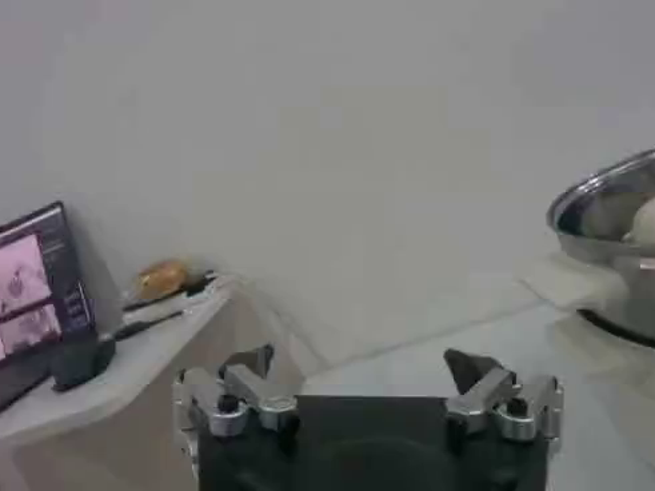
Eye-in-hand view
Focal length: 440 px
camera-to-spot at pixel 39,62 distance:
0.760 m.
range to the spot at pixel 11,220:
0.848 m.
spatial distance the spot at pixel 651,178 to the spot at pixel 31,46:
0.928 m.
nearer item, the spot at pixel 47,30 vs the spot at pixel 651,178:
The spot at pixel 651,178.
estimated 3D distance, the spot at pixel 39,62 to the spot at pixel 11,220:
0.301 m.
